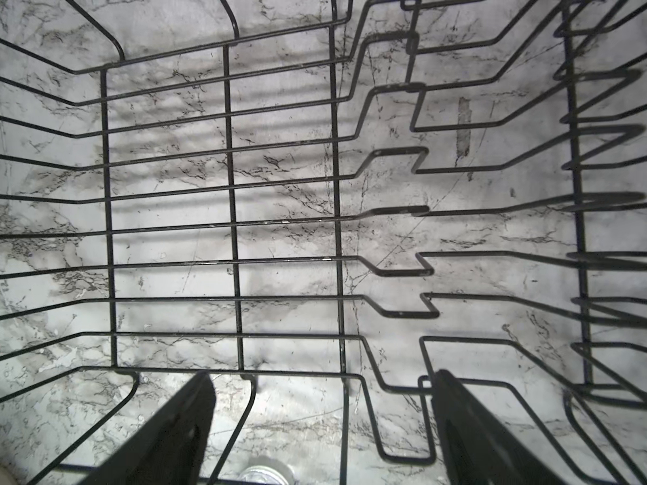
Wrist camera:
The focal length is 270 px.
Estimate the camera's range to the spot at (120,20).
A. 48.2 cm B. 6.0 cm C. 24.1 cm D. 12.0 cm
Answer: C. 24.1 cm
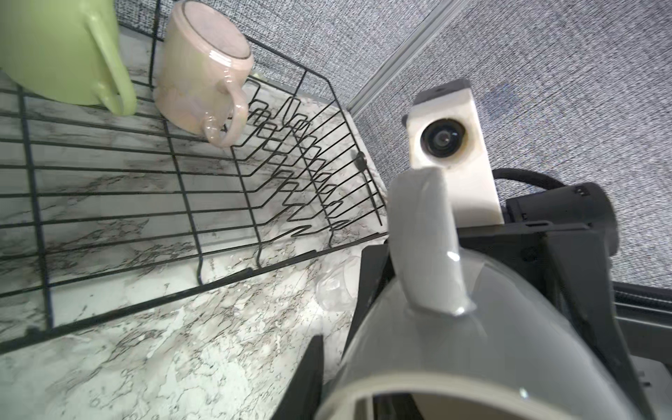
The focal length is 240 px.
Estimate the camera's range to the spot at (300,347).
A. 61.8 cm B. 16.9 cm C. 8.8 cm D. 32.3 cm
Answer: D. 32.3 cm
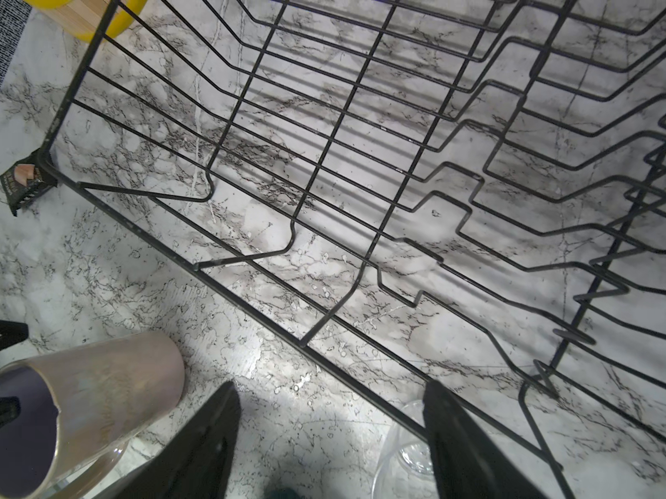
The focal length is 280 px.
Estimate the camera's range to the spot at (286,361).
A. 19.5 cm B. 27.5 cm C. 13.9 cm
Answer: B. 27.5 cm
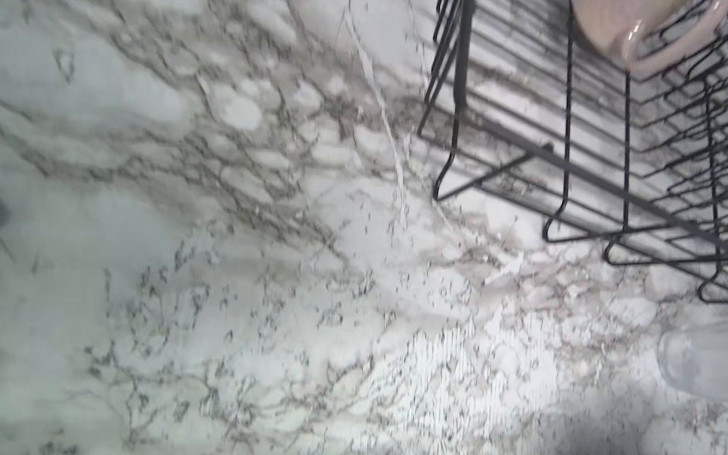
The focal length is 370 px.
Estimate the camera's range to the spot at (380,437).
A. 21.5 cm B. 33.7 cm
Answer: A. 21.5 cm
